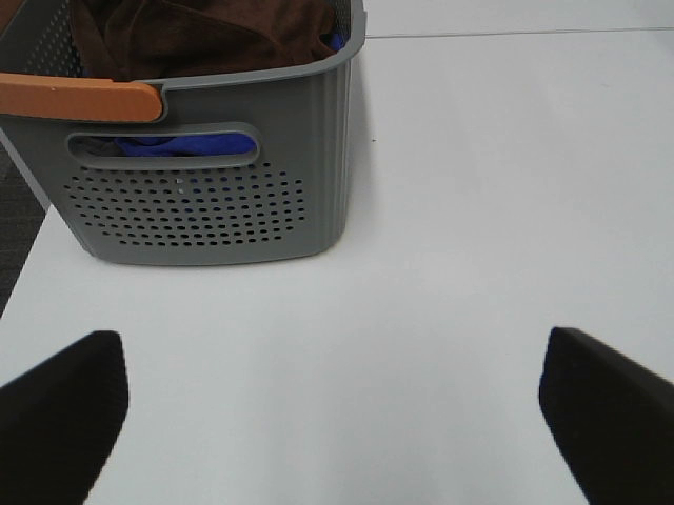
The approach-axis offset between the TCP and the grey perforated basket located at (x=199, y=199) is 0.264m.
The in-plane displacement between the gripper axis and the reddish-brown towel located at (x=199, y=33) amounts to 0.112m to the left and 0.071m up.
Relative to my fingers, the grey perforated basket is on my left.
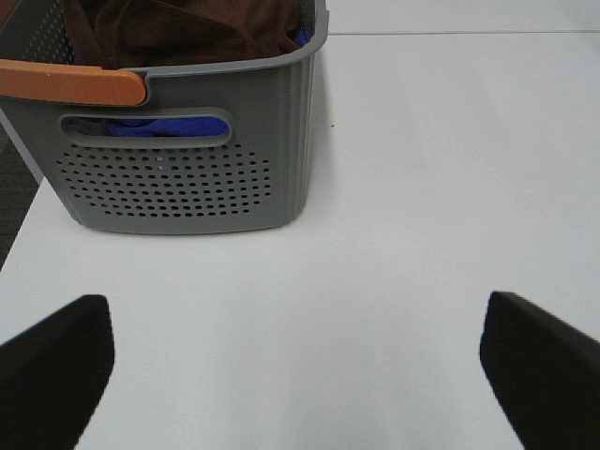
The approach-axis offset between the TCP and the grey perforated basket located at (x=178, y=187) is 0.267m.
The in-plane displacement between the gripper axis and the towel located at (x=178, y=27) amounts to 0.111m to the left and 0.073m up.
Relative to my fingers, the grey perforated basket is on my left.
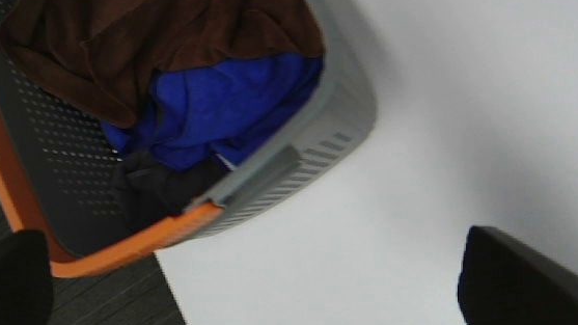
The approach-axis offset between the TCP and the bright blue cloth located at (x=226, y=105) is 0.309m.
Relative to my fingers, the dark cloth located at (x=149, y=180) is on my left.
